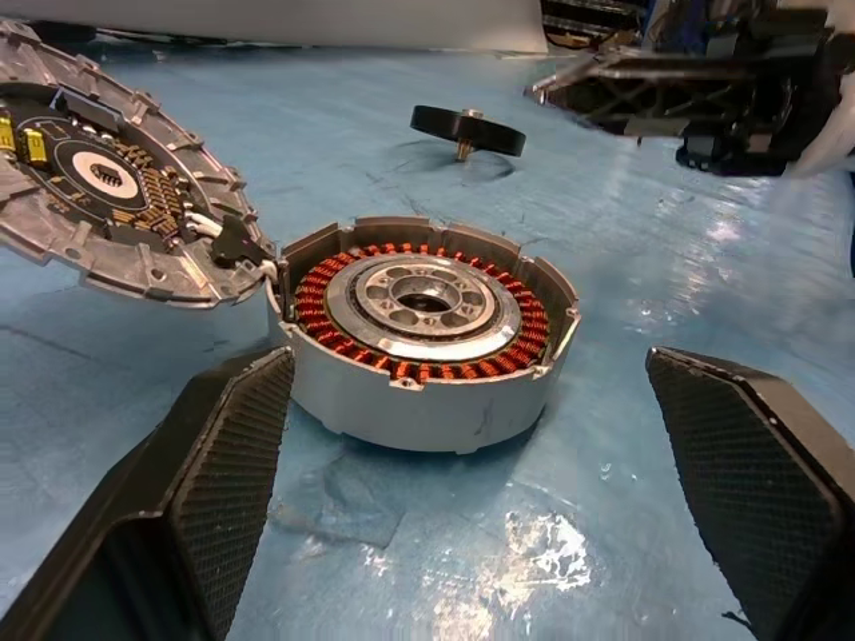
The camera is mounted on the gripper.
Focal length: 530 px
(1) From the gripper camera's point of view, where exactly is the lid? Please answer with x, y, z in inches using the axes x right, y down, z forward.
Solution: (-3.1, -1.3, 5.1)
